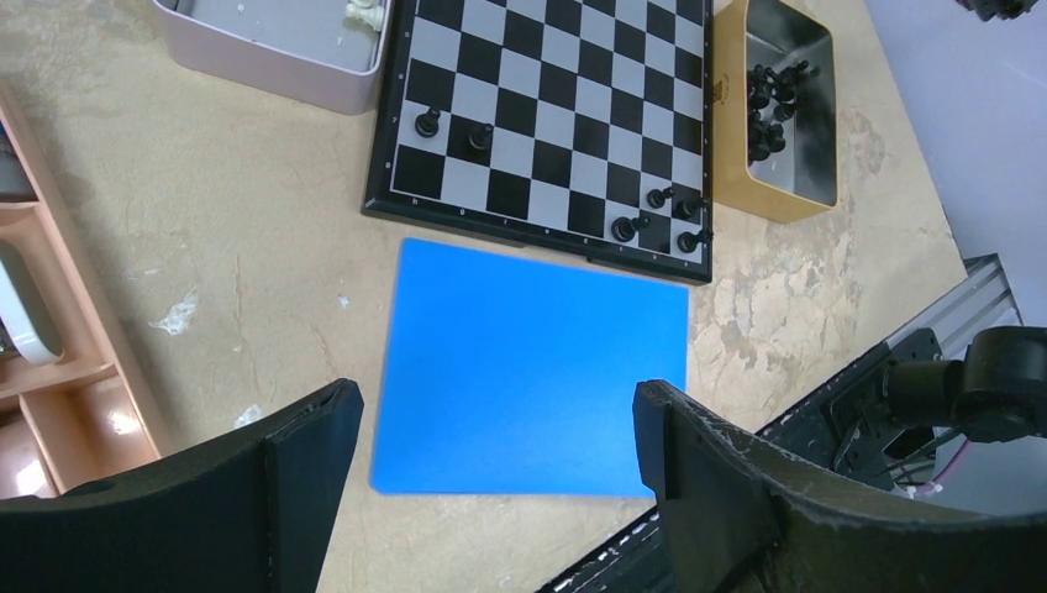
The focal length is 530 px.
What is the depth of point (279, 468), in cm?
9.7
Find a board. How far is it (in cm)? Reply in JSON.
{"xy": [575, 73], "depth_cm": 40.8}
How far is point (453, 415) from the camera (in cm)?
34.2
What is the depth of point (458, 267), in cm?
35.8
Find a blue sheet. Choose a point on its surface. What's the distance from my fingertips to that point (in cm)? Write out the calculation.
Where the fingertips would meet: pixel (503, 391), depth ~ 14.8 cm
Blue sheet: pixel (529, 340), depth ~ 37.0 cm
Ahead = object depth - fingertip depth = 37.0 - 14.8 = 22.2 cm
Right of the fingertips ~ 0.6 cm
Down from the fingertips ~ 0.2 cm
Distance = sqrt(ahead**2 + right**2 + down**2) = sqrt(22.2**2 + 0.6**2 + 0.2**2) = 22.2 cm
